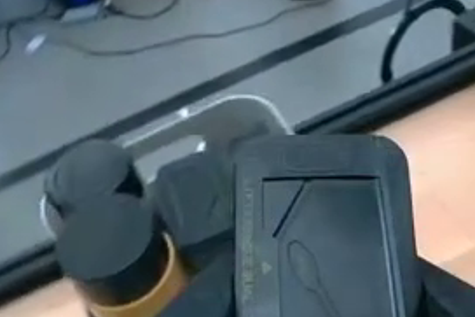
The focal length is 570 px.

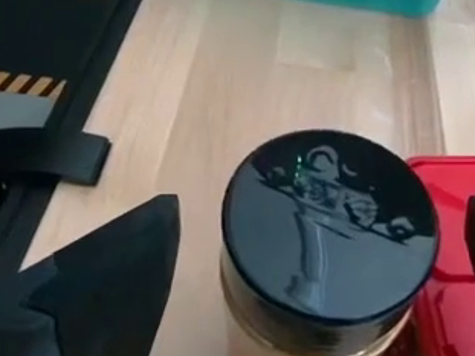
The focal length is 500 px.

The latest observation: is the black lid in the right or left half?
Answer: right
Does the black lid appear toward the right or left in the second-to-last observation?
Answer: left
